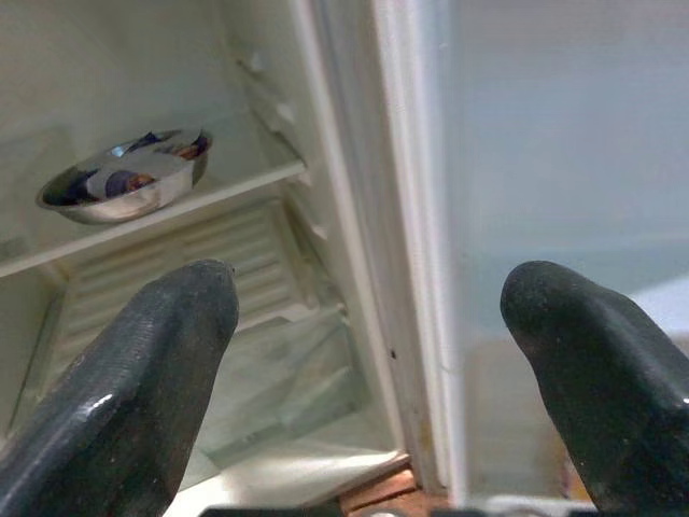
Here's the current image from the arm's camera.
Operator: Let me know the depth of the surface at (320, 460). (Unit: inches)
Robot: 25 in.
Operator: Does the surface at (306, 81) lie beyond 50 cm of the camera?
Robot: nope
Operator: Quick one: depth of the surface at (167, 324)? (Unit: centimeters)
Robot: Its depth is about 7 cm.
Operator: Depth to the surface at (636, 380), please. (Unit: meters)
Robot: Approximately 0.06 m.
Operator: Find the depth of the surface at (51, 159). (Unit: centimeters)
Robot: Estimated at 53 cm.
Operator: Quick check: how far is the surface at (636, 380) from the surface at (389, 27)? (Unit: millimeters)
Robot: 143 mm or so.
